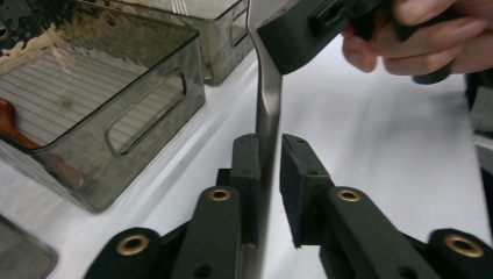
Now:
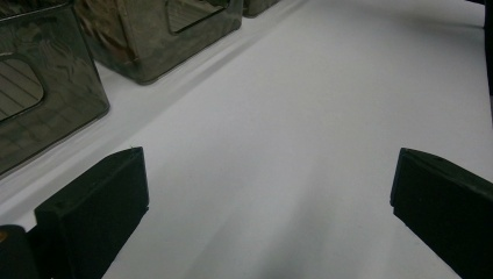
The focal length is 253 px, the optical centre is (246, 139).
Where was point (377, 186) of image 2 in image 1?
out of view
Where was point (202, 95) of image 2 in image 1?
[165, 216]
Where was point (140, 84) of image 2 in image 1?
[94, 211]
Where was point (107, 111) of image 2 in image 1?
[55, 263]
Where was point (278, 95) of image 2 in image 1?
hidden
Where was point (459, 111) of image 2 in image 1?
[449, 184]
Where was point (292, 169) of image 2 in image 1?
out of view
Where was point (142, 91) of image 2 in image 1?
[96, 222]
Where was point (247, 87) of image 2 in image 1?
hidden
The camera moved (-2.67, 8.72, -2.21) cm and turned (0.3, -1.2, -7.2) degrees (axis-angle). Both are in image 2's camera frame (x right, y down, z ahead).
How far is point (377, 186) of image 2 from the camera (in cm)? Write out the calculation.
Same point in image 1: out of view, so can't triangulate
Depth by eye ≈ 16.9 cm
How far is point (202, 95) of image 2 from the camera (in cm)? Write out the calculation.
Same point in image 1: (165, 216)
Lens distortion: small
Without the rotation = (165, 216) rotated by (-0.3, 1.2, 7.2) degrees = (162, 207)
Disparity in y = 207 − 95 = 112 px
Pixels from centre = 207 − 139 = 68 px
Depth = (focal length × move down − pixels from centre × move ahead) / disparity = (253 × 8.72 − 68 × (-2.21)) / 112 = (2206.16 − (-150.28)) / 112 = 2356.44 / 112 = 21.0 cm
